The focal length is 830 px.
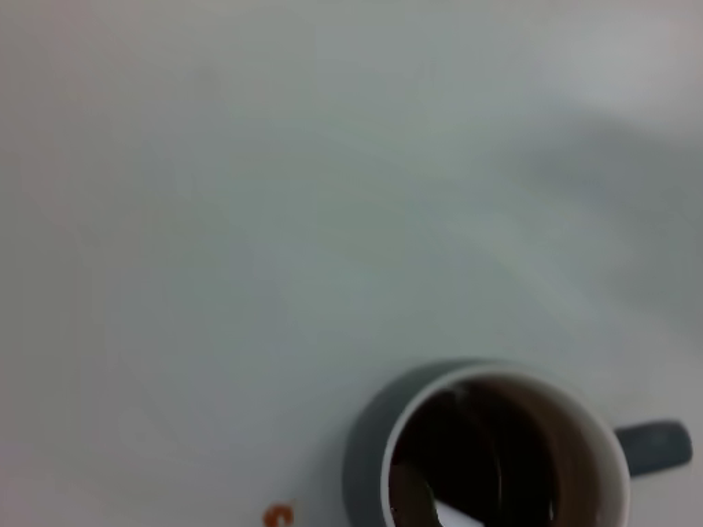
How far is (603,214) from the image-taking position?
37.8 cm

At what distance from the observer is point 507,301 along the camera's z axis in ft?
1.199

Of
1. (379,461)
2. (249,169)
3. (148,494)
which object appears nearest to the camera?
(379,461)

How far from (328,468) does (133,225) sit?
0.434 ft

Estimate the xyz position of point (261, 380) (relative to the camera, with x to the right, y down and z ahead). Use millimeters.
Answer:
(-38, 49, 349)

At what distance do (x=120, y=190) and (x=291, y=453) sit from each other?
0.444ft

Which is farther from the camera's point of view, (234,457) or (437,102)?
(437,102)

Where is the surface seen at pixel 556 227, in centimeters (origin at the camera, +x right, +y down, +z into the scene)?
(9.0, -1.6, 37.5)

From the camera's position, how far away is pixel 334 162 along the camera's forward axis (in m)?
0.373

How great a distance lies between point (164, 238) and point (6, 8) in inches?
5.15

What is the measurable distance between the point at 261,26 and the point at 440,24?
0.272ft

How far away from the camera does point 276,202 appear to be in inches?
14.42

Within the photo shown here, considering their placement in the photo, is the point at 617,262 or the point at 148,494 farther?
the point at 617,262

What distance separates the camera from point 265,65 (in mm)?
380

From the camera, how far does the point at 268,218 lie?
14.35 inches

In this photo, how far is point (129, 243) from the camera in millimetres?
357

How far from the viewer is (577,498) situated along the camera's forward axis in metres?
0.308

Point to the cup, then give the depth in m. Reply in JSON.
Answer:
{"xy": [489, 472], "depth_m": 0.348}
